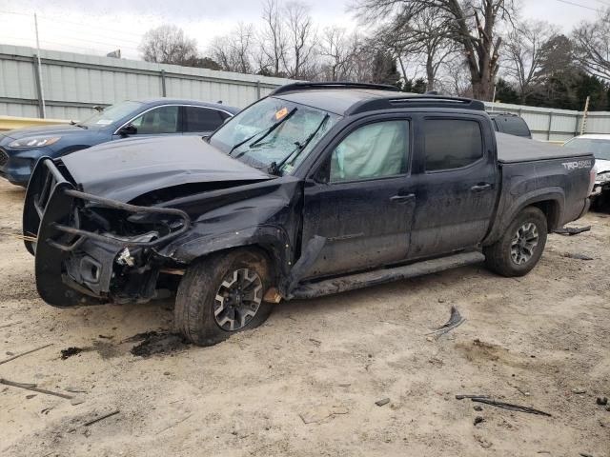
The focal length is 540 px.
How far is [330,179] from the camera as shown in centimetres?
432

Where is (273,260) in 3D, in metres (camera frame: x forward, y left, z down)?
(4.15, 0.25, 0.25)

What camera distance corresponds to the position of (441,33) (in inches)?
1249

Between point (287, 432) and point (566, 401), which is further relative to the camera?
point (566, 401)

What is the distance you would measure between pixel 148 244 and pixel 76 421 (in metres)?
1.12

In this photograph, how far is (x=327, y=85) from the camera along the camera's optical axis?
5.57 meters

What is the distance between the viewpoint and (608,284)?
20.5 ft

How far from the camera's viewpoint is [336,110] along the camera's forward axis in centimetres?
452

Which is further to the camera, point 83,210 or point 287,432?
point 83,210

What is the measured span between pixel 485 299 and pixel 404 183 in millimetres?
1664

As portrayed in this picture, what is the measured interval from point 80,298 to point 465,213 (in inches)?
141

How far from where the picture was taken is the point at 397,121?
15.7ft

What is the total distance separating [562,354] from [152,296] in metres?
3.26

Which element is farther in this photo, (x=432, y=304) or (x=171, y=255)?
(x=432, y=304)

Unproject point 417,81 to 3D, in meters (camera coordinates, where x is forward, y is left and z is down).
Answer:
(43.25, -9.12, -11.89)

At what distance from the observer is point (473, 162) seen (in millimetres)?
5344

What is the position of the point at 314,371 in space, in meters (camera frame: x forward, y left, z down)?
(3.77, -0.06, 1.01)

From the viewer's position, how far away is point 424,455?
2941 millimetres

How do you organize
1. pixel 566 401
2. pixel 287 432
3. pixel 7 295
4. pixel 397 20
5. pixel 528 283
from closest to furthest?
pixel 287 432
pixel 566 401
pixel 7 295
pixel 528 283
pixel 397 20

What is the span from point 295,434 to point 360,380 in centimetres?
79

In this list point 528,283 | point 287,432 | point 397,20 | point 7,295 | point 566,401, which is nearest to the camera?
point 287,432

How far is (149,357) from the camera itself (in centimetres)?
381

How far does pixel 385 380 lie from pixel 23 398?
2.32 m
